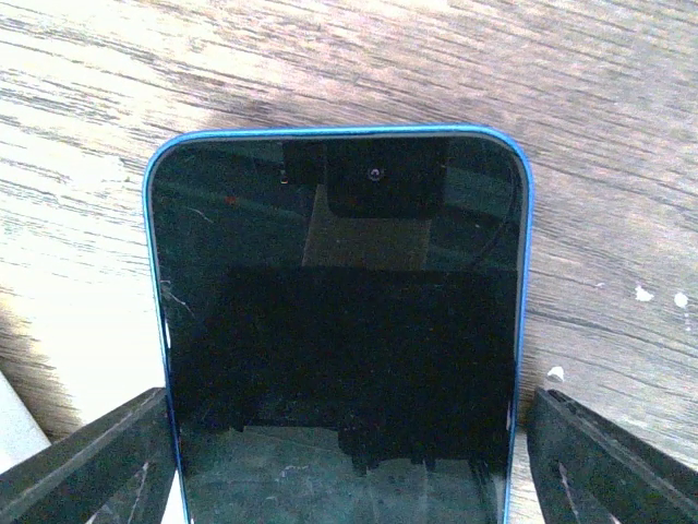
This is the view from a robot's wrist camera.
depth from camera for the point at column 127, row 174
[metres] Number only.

0.086

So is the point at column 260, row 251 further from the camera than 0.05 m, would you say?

yes

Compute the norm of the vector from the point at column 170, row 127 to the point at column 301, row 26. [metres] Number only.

0.032

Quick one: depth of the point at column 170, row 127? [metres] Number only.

0.084

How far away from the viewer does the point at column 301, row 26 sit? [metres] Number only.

0.081

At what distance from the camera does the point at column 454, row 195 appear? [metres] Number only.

0.079

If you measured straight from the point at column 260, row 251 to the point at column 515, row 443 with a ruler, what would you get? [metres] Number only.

0.073

